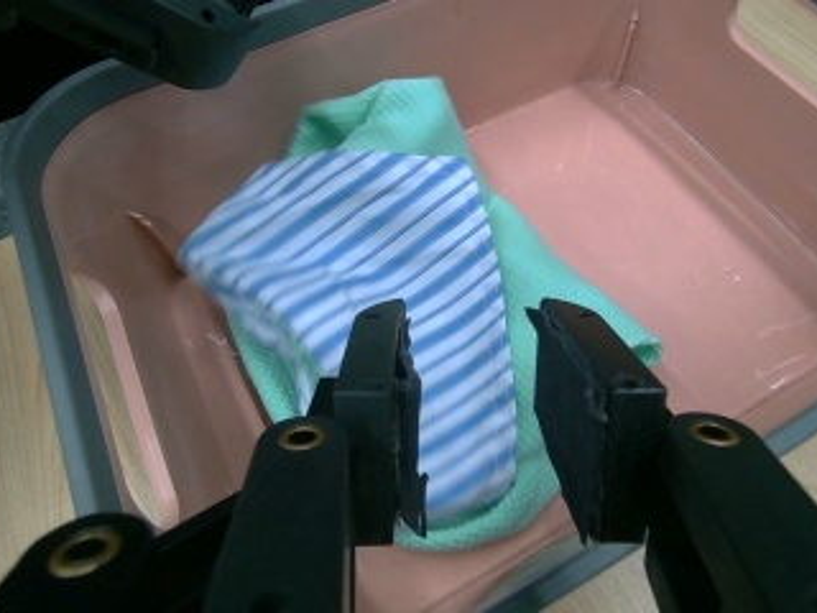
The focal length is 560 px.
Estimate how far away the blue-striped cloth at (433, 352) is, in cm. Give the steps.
True size ≈ 13.5 cm
Edges: (285, 162), (515, 456)
Apparent size = √((515 - 285)² + (456 - 162)²) = 373 px
Distance = focal length × true size / apparent size = 560 × 13.5 / 373 = 20.3 cm
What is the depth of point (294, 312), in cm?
18.8
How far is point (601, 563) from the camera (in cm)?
9.3
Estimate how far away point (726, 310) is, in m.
0.221
